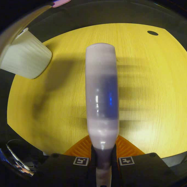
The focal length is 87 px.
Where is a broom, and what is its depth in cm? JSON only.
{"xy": [102, 92], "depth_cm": 9.3}
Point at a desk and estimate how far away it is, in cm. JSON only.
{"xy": [161, 103], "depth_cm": 18.6}
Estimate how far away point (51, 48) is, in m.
0.308
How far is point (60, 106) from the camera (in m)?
0.247
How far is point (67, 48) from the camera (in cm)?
27.8
